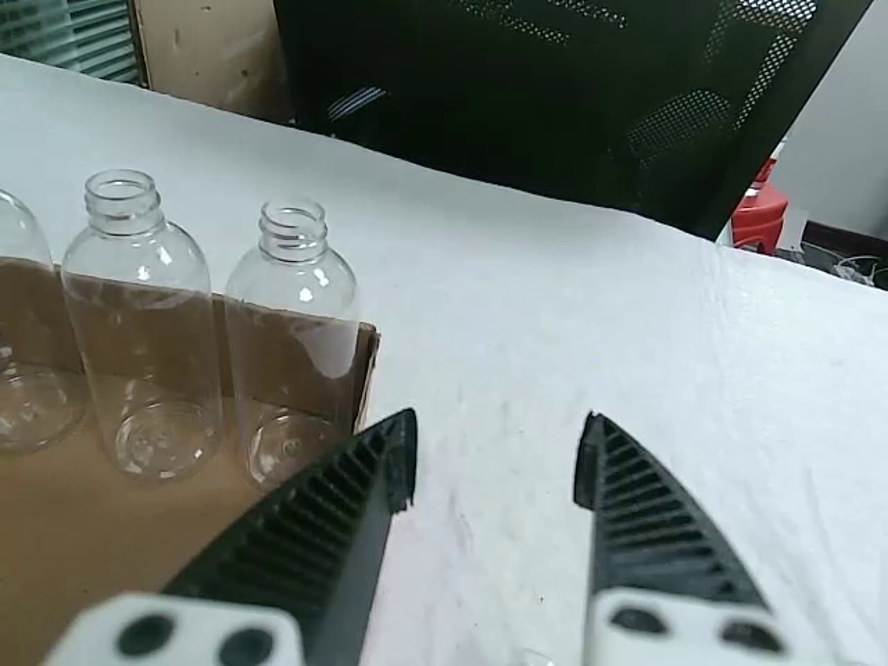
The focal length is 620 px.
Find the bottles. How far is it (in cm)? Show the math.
Position in the image: (289, 340)
Endpoints: (229, 346), (355, 340)
Apparent size = sqrt((355 - 229)**2 + (346 - 340)**2) = 126 px
Physical size ~ 4.2 cm
Distance from the camera = focal length * physical size / apparent size = 620 * 4.2 / 126 = 20.7 cm
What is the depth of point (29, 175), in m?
0.370
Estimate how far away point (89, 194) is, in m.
0.171
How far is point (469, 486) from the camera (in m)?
0.252
